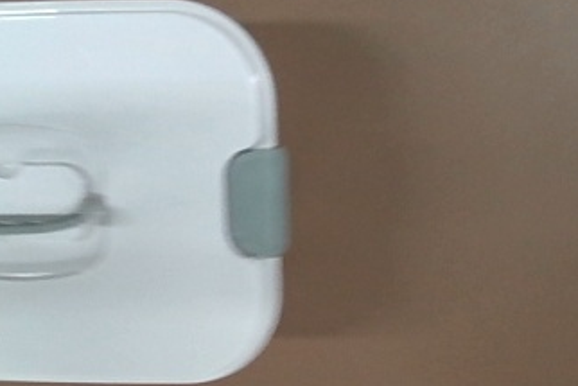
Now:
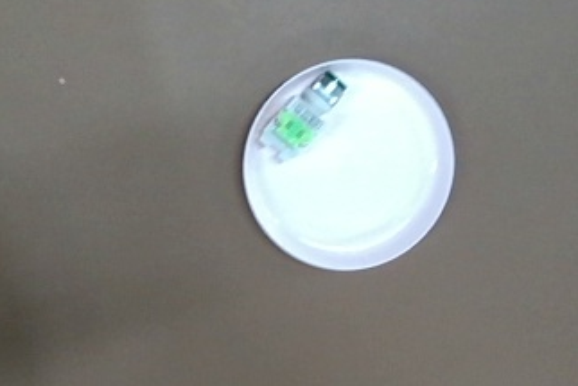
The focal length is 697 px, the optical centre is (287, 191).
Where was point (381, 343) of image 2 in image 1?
out of view
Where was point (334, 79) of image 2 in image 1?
out of view
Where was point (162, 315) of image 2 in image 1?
[546, 275]
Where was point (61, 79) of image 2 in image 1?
out of view
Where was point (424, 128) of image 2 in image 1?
out of view
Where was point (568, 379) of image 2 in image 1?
out of view
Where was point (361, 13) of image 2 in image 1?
out of view
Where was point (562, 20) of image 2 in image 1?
out of view
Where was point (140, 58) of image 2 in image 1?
out of view
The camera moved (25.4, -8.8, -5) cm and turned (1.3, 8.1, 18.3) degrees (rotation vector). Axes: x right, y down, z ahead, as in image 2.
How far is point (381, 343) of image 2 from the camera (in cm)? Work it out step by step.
In image 1: out of view, so can't triangulate
Estimated depth ≈ 65.4 cm
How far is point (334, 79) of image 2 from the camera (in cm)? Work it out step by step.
In image 1: out of view, so can't triangulate
Estimated depth ≈ 58.8 cm
